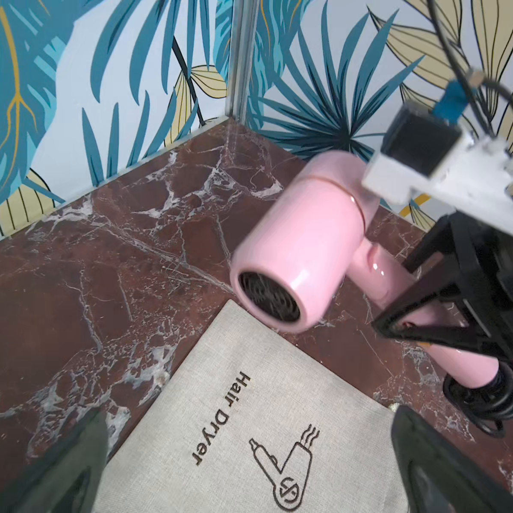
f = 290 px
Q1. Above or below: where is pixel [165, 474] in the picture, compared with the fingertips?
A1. Below.

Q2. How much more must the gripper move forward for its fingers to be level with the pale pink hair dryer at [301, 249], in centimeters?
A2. Approx. 9.2 cm.

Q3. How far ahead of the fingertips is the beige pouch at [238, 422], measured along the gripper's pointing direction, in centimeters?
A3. Approx. 12.7 cm.

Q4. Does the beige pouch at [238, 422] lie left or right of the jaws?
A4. Left.

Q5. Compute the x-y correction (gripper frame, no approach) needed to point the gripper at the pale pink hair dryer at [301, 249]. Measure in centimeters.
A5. Right: 3.1 cm / up: 1.4 cm.

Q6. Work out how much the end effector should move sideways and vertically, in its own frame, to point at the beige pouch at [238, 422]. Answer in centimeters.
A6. Left: 1.1 cm / down: 18.5 cm.

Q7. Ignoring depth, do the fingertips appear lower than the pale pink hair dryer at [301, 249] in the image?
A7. Yes.

